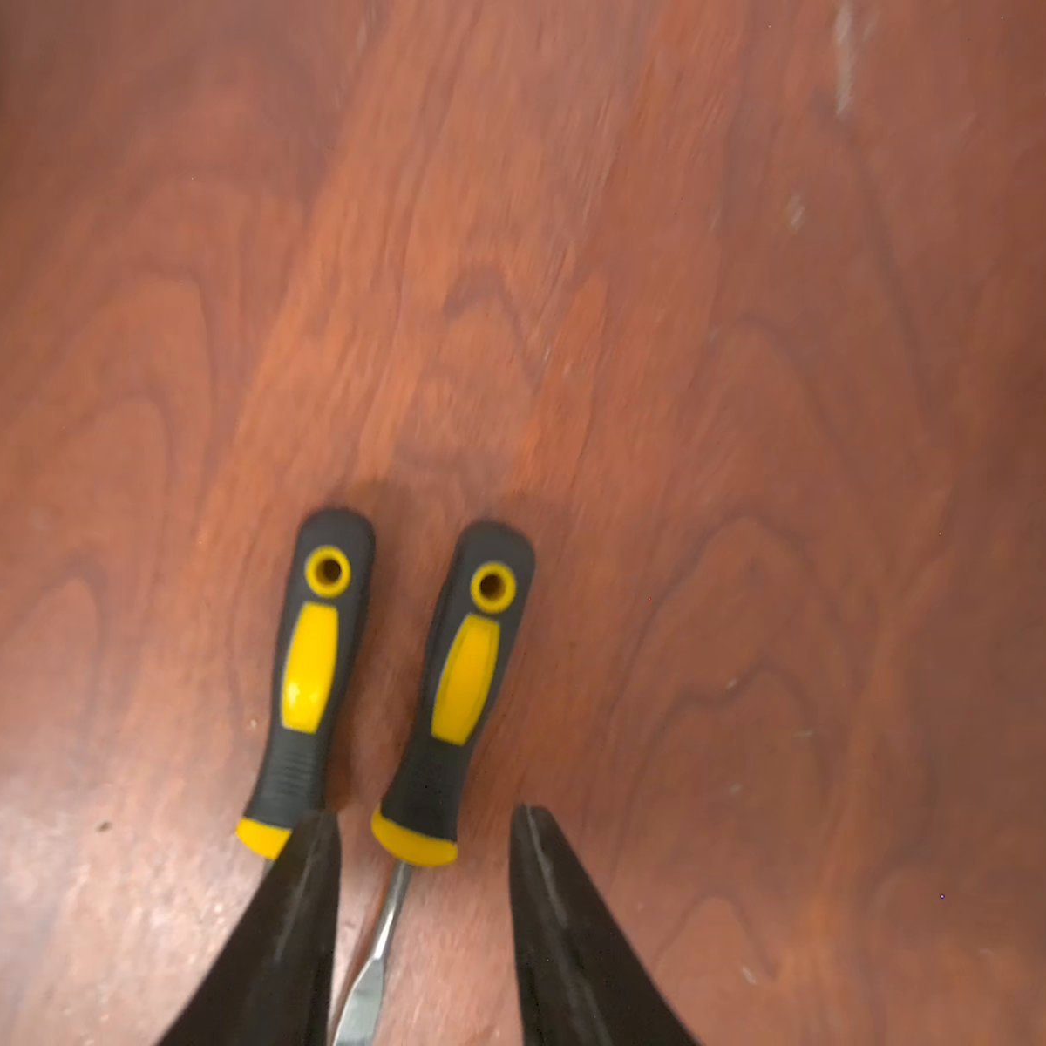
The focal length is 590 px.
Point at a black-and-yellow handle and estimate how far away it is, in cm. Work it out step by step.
Location: (320, 629)
Edges: (273, 677), (345, 691)
Size in pixels = √((345 - 273)² + (691 - 677)²) = 73 px
Actual size ≈ 1.3 cm
Depth = focal length × actual size / size in pixels = 590 × 1.3 / 73 = 10.5 cm
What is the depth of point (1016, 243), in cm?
13.3
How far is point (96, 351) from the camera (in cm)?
12.2
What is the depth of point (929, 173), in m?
0.133
